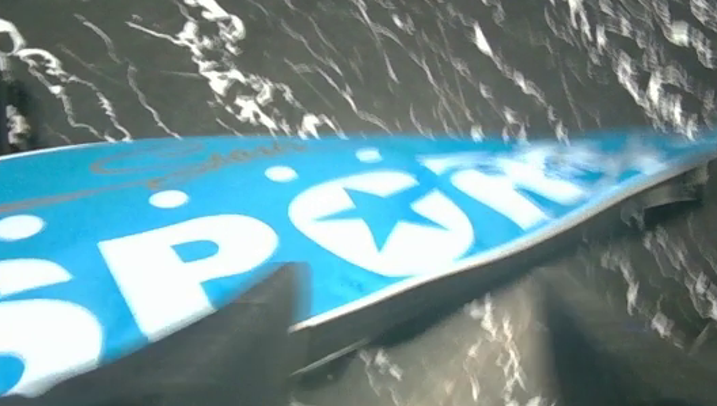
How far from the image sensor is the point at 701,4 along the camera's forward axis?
0.626m

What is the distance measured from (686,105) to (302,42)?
0.402 m

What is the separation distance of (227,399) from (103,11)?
494 millimetres

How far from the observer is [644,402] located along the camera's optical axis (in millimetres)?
73

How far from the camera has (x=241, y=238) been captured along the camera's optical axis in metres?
0.298

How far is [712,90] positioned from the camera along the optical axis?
60.0 cm

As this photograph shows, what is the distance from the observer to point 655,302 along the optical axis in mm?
529

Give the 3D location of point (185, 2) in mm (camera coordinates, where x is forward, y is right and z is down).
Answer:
(528, -147, -173)

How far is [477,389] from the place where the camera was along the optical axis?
484 mm

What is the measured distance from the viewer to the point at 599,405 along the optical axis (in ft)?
0.307

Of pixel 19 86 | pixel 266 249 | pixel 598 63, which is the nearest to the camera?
pixel 266 249

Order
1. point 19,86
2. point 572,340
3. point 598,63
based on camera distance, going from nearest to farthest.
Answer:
1. point 572,340
2. point 19,86
3. point 598,63

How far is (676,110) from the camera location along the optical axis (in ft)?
1.919

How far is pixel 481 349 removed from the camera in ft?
1.615

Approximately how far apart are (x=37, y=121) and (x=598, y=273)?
0.488 meters

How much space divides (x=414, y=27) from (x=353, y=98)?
3.82 inches

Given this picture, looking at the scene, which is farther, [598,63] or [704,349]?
[598,63]

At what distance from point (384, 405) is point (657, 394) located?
42.4 centimetres

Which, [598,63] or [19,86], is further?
[598,63]

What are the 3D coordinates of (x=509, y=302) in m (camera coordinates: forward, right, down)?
(0.507, 0.134, 0.087)

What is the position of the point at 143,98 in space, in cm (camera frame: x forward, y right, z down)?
(50.1, -17.3, -8.5)

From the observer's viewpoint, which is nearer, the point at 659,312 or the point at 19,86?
the point at 19,86

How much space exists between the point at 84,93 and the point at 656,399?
0.508 m
